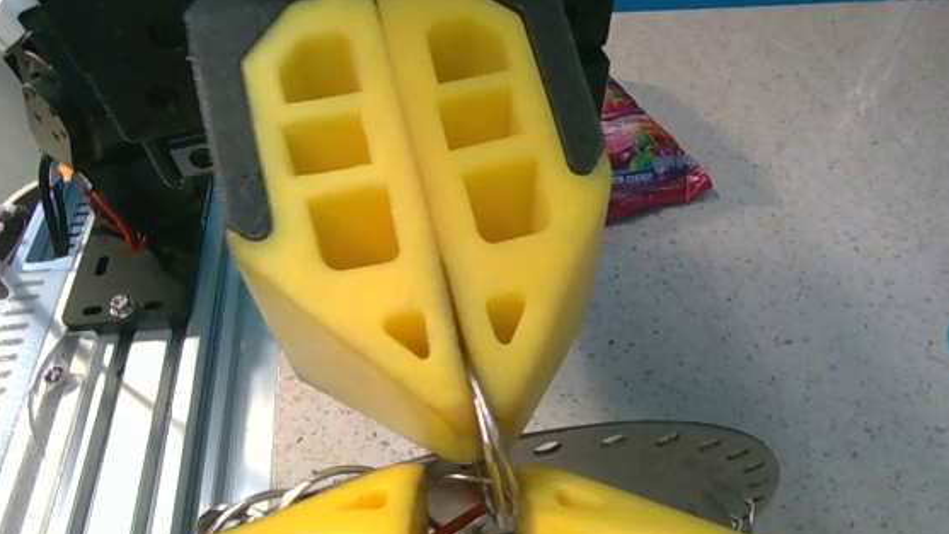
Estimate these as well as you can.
If the camera focused exactly on the red key @ (455, 526), would the snack packet @ (646, 161) be blurred because it lies behind the focus or in front of the focus? Format: JSON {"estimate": "behind the focus"}
Suppose you list the objects from nearest to farthest relative to the camera. Is the red key @ (455, 526) listed earlier than the snack packet @ (646, 161)? Format: JSON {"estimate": "yes"}
Which appears later when sweeping across the photo from left to right, the red key @ (455, 526) or the snack packet @ (646, 161)? Format: JSON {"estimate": "the snack packet"}
If the robot grabbed the snack packet @ (646, 161) when it meant to grab the red key @ (455, 526), did it err to the right or left? Format: JSON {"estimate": "right"}
